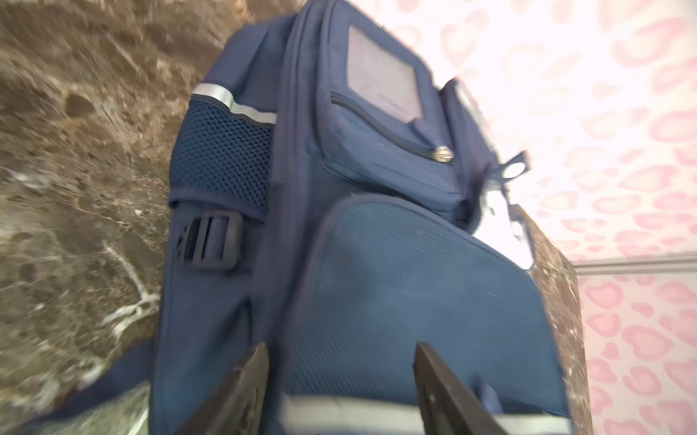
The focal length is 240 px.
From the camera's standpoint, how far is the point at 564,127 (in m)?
0.438

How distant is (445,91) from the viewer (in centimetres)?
27.8

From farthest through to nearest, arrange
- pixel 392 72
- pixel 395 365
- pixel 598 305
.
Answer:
pixel 598 305, pixel 392 72, pixel 395 365

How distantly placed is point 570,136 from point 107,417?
27.22 inches

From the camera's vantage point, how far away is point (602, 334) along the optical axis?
63.8 cm

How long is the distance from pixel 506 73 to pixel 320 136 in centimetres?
41.6

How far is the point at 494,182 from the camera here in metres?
0.231

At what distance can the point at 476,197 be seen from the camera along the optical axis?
220 millimetres

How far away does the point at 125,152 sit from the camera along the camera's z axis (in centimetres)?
18.3

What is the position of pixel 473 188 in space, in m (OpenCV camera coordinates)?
(0.123, -0.025, 0.224)

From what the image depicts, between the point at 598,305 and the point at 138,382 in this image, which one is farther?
the point at 598,305

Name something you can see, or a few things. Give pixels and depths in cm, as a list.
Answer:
- bag [396, 264]: 13.6 cm

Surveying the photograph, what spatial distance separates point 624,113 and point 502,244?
1.326 feet

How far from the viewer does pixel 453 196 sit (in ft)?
0.654

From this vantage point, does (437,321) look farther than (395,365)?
Yes

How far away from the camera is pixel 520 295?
7.51 inches

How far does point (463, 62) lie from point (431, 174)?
0.329 meters

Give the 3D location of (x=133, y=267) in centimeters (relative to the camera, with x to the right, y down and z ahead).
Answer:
(-14.6, 3.3, 17.2)
